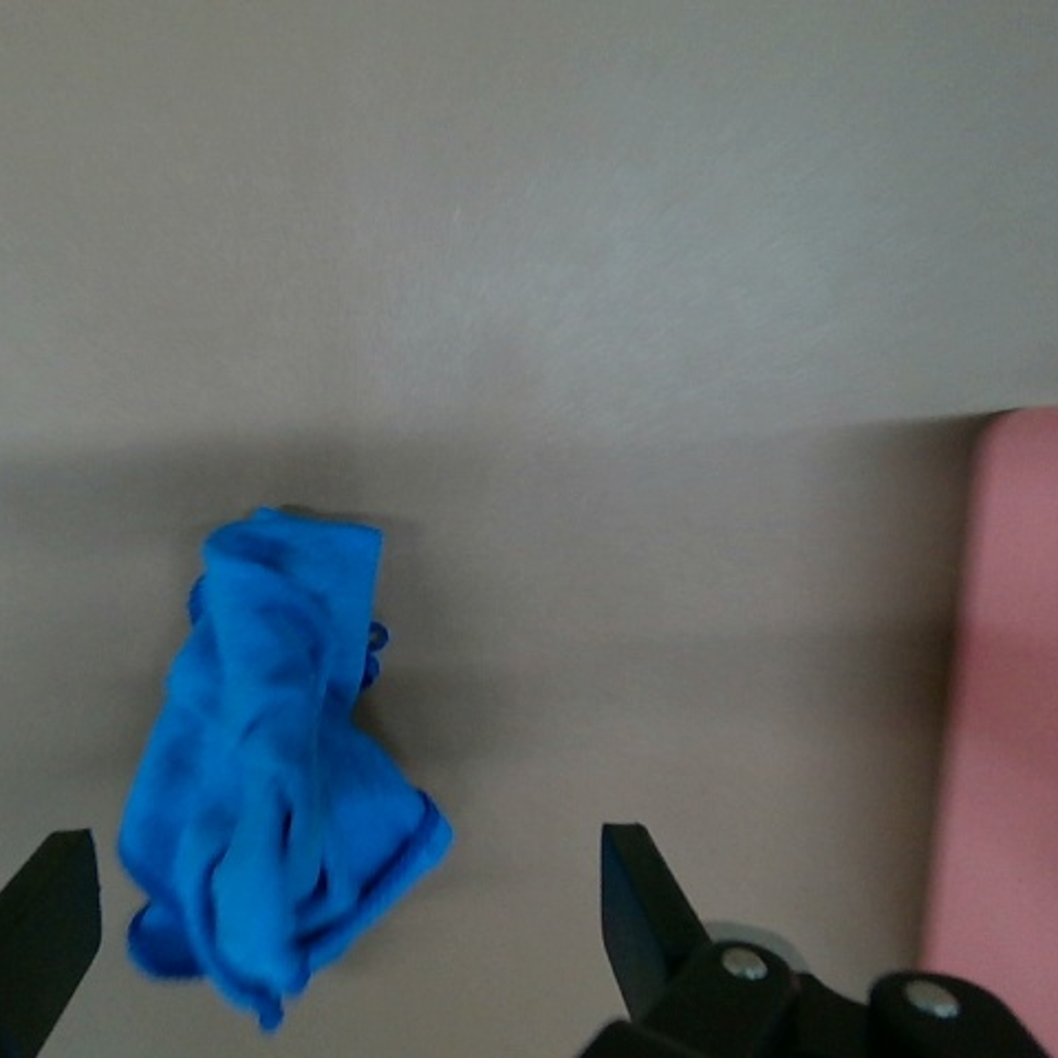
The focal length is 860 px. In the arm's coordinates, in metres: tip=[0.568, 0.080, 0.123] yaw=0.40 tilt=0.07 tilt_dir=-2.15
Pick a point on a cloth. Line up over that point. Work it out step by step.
Cloth: at (274, 759)
Going straight down, the gripper lands at: (390, 656)
Error right in the picture ≈ -0.028 m
Error up in the picture ≈ -0.011 m
Picture right, in the arm's axes = (cos(yaw), sin(yaw)) = (cos(0.40), sin(0.40)) = (0.921, 0.389)
Picture up, in the arm's axes = (-sin(yaw), cos(yaw)) = (-0.389, 0.921)
Move = error right × picture right + error up × picture up = -0.028 × (0.921, 0.389) + (-0.011) × (-0.389, 0.921) = (-0.022, -0.021) m
New position = tip + move = (0.568, 0.080) + (-0.022, -0.021) = (0.546, 0.059) m
Length of the move = √((-0.022)² + (-0.021)²) = 0.030 m
Lined up before the move (within 0.02 m)? 0.030 ≥ 0.02, so no
